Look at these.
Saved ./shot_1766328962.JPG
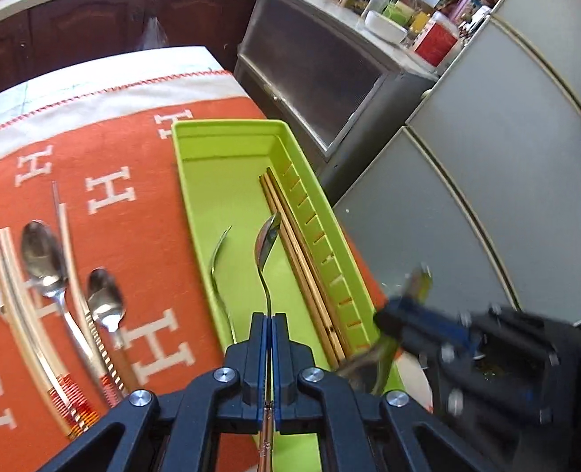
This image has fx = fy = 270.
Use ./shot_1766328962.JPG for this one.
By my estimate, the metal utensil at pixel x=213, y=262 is 8.5 in from the camera.
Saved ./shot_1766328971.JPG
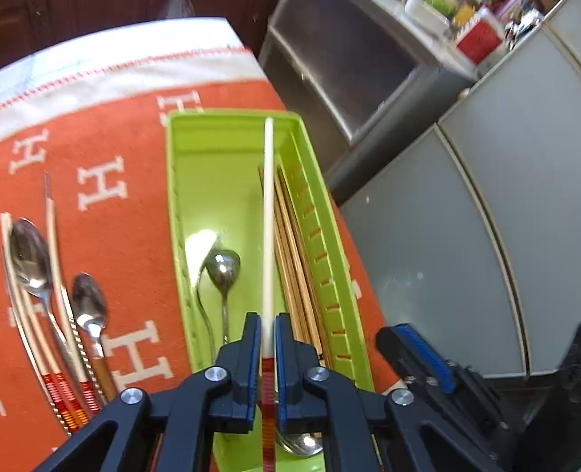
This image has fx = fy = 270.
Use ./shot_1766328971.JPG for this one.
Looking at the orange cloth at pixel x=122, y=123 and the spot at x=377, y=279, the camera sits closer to the orange cloth at pixel x=122, y=123.
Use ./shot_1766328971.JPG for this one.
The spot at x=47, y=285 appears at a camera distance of 5.7 in.
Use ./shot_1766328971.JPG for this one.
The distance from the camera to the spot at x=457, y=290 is 20.3 in.
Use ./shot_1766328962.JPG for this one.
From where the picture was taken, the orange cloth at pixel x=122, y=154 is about 9.3 in away.
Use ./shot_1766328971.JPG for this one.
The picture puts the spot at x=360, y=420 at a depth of 2.3 in.
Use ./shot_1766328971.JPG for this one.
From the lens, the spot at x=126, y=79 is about 9.5 in away.
